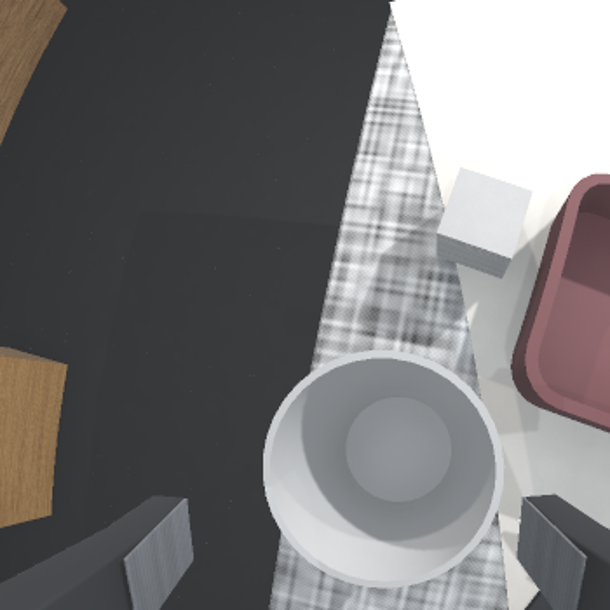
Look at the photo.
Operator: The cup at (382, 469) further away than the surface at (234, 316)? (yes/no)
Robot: No.
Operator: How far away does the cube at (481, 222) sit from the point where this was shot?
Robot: Maybe 21.8 cm.
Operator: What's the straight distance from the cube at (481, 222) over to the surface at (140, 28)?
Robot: Roughly 177.9 cm.
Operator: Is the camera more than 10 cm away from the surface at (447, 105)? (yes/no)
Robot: Yes.
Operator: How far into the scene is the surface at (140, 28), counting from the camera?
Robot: Somewhere near 151.3 cm.
